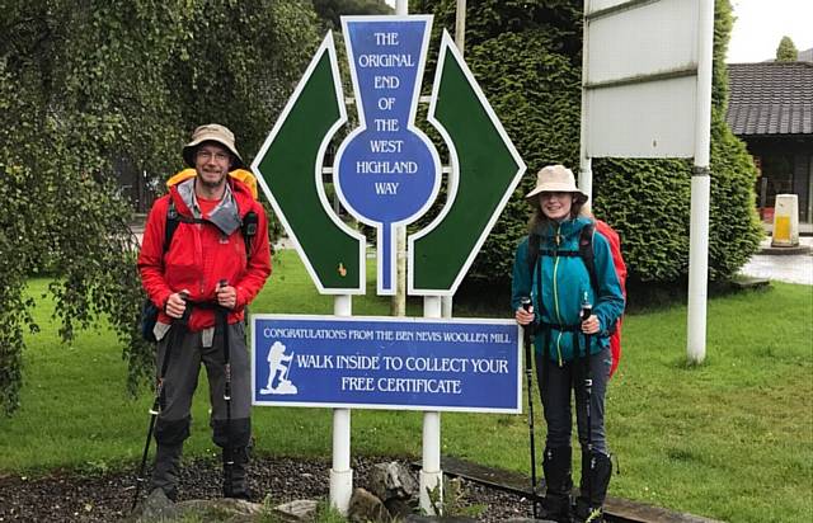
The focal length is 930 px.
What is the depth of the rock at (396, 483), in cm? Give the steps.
Endpoints: (367, 482), (418, 482)
Physical size ~ 25.1 cm
Size in the image = 418 - 367 = 51 px
Depth = focal length * physical size / size in the image = 930 * 25.1 / 51 = 457.7 cm
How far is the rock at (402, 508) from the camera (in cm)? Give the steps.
Endpoints: (384, 504), (417, 504)
Physical size ~ 16.7 cm
Size in the image = 417 - 384 = 33 px
Depth = focal length * physical size / size in the image = 930 * 16.7 / 33 = 470.6 cm
